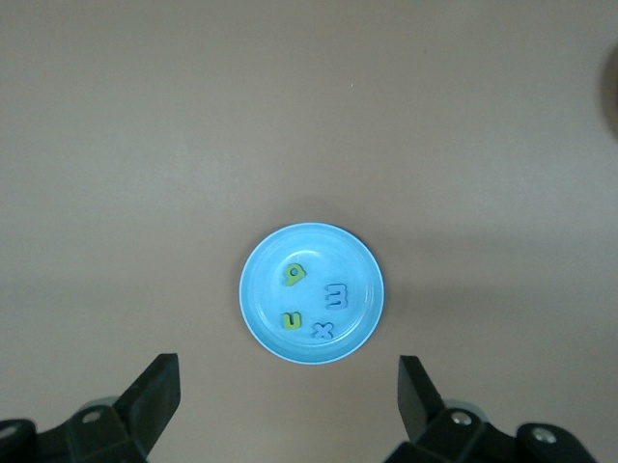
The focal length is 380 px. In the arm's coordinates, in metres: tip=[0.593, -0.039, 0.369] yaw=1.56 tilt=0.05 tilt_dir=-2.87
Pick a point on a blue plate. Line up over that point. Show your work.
Blue plate: pixel (312, 285)
Going straight down, the gripper lands at: (309, 269)
Gap right in the picture ≈ 0.003 m
Gap up in the picture ≈ -0.023 m
Picture right, in the arm's axes = (cos(yaw), sin(yaw)) = (cos(1.56), sin(1.56)) = (0.011, 1.000)
Picture up, in the arm's axes = (-sin(yaw), cos(yaw)) = (-1.000, 0.011)
Move = gap right × picture right + gap up × picture up = 0.003 × (0.011, 1.000) + (-0.023) × (-1.000, 0.011) = (0.023, 0.003) m
Target = tip + move = (0.593, -0.039) + (0.023, 0.003) = (0.616, -0.036) m
Length of the move = √(0.023² + 0.003²) = 0.023 m
Already lined up (within 0.02 m)? 0.023 ≥ 0.02, so no
